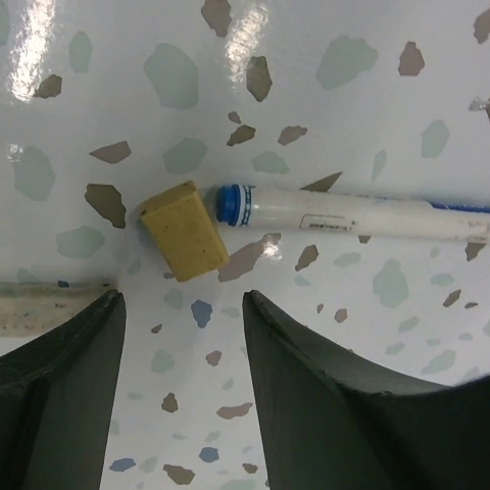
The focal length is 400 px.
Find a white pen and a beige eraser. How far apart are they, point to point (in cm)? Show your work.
White pen: at (361, 212), depth ≈ 14.3 cm
Beige eraser: at (183, 230), depth ≈ 14.2 cm
Difference in the image plane ≈ 6.4 cm
Depth difference = 14.3 − 14.2 = 0.1 cm
Straight-line distance = √(difference in the image plane² + depth difference²) = √(6.4² + 0.1²) = 6.4 cm
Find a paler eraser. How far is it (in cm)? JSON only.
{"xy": [29, 307], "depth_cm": 15.6}
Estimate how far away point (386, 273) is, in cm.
17.7
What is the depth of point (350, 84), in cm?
13.4
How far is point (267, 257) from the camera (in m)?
0.167
